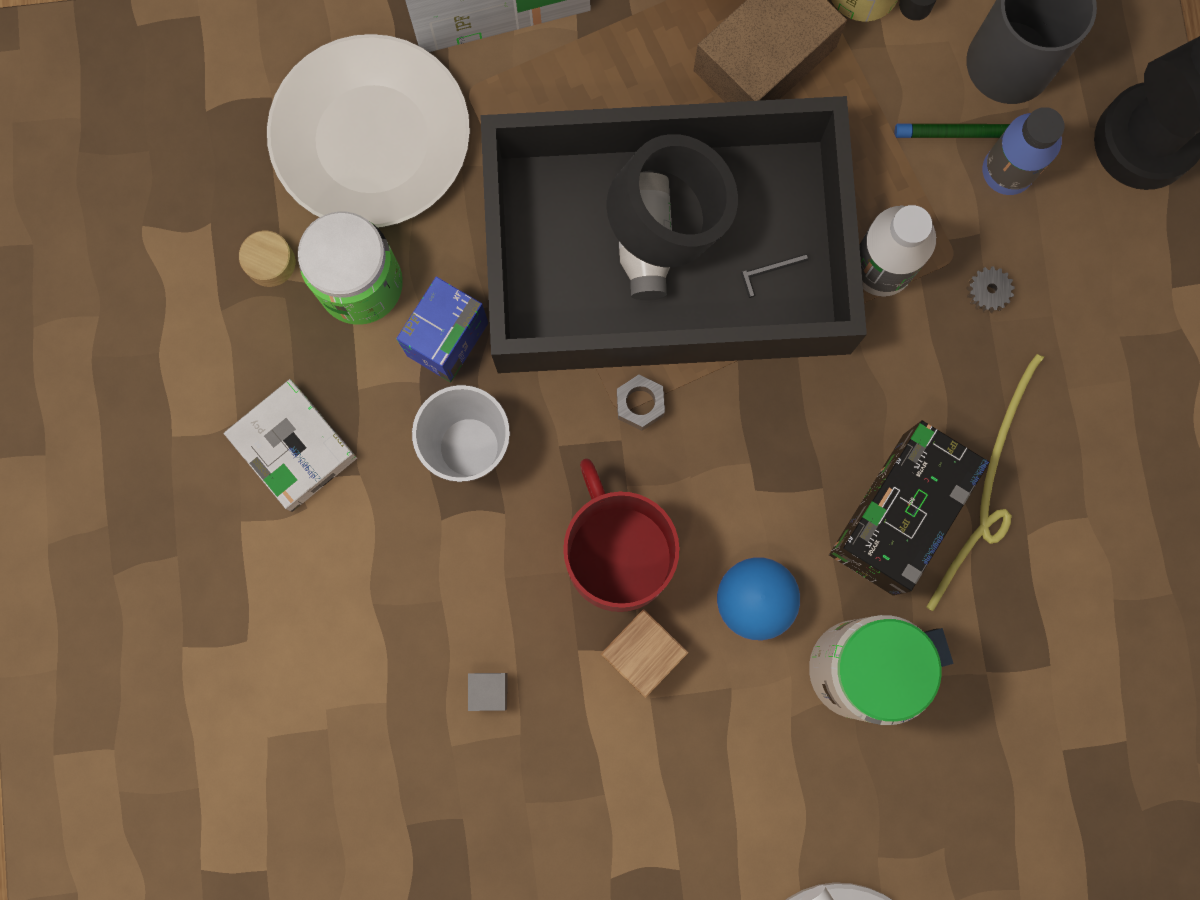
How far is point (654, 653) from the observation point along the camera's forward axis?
1.146m

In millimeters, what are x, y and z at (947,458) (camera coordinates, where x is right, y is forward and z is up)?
(275, 1144, -7)

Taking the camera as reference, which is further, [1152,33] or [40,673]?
[1152,33]

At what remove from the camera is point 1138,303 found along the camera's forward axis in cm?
123.8

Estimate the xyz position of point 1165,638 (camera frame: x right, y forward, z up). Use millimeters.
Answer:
(467, 1196, -156)

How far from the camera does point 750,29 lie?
1.212m

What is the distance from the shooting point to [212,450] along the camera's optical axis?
121.9cm

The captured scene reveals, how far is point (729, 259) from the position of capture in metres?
1.238

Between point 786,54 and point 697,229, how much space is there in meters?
0.162

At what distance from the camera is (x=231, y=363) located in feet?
4.035

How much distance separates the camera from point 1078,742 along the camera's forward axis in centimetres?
118.4

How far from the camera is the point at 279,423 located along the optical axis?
1.195 m

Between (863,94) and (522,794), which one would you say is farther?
(863,94)

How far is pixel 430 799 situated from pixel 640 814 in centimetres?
17.1

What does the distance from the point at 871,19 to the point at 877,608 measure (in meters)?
0.512

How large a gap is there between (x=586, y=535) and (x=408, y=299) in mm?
254
